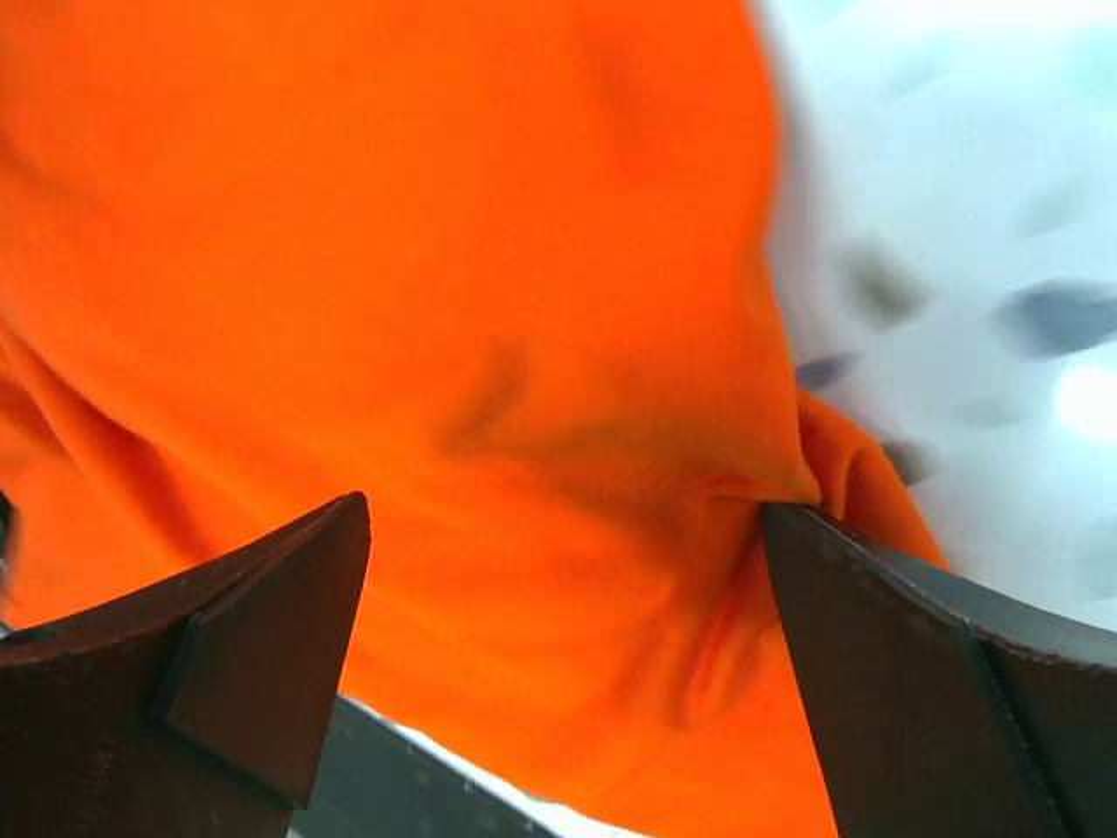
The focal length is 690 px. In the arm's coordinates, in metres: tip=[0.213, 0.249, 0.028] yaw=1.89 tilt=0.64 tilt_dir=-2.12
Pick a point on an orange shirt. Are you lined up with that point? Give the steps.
Orange shirt: at (416, 254)
Spot straight below the gripper: (582, 495)
Offset right in the picture ≈ -0.042 m
Offset up in the picture ≈ 0.051 m
Picture right, in the arm's axes = (cos(yaw), sin(yaw)) = (cos(1.89), sin(1.89)) = (-0.314, 0.949)
Picture up, in the arm's axes = (-sin(yaw), cos(yaw)) = (-0.949, -0.314)
Move = offset right · picture right + offset up · picture up = -0.042 · (-0.314, 0.949) + 0.051 · (-0.949, -0.314) = (-0.035, -0.056) m
Target = tip + move = (0.213, 0.249) + (-0.035, -0.056) = (0.178, 0.193) m
Length of the move = √((-0.035)² + (-0.056)²) = 0.066 m
Lined up (within 0.02 m)? 0.066 ≥ 0.02, so no
